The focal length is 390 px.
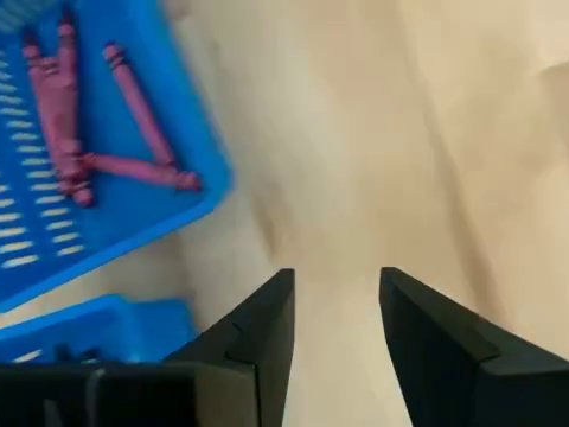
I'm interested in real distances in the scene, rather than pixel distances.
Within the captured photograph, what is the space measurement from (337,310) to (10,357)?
15.3 cm

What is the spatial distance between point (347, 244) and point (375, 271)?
0.68 inches

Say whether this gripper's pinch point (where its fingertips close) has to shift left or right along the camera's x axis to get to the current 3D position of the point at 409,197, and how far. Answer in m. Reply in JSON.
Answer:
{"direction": "right", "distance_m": 0.039}

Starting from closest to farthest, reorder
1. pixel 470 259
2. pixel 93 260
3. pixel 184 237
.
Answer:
1. pixel 93 260
2. pixel 470 259
3. pixel 184 237

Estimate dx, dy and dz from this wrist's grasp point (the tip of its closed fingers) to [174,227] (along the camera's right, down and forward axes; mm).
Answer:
(-54, -15, 27)

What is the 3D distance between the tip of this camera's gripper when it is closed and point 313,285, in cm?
7.5

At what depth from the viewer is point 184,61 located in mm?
194

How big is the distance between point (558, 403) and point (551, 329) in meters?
0.145

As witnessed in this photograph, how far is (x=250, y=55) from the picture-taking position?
0.186 metres

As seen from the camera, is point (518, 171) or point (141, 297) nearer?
point (518, 171)

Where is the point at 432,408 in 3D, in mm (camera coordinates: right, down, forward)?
(29, 38, 73)

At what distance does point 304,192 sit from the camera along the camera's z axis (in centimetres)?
18.1

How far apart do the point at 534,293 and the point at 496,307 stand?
0.055 feet

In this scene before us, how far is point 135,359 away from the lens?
0.462 ft

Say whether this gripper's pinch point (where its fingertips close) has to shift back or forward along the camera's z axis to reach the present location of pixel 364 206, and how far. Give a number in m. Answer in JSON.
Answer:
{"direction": "forward", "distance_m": 0.066}

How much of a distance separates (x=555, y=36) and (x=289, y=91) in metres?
0.115

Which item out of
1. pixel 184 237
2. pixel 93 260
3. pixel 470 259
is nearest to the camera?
pixel 93 260

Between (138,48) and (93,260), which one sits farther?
(138,48)

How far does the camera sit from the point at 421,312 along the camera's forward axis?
0.250 feet

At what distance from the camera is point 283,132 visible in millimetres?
183

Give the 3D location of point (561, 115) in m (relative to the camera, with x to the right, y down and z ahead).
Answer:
(0.115, -0.041, 0.153)

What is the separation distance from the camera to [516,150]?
15.8 cm

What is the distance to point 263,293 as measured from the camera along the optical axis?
86 mm

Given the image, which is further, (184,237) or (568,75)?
(184,237)

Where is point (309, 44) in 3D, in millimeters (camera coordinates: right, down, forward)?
(12, -78, 178)

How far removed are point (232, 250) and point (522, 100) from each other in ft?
0.480

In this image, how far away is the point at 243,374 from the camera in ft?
0.170
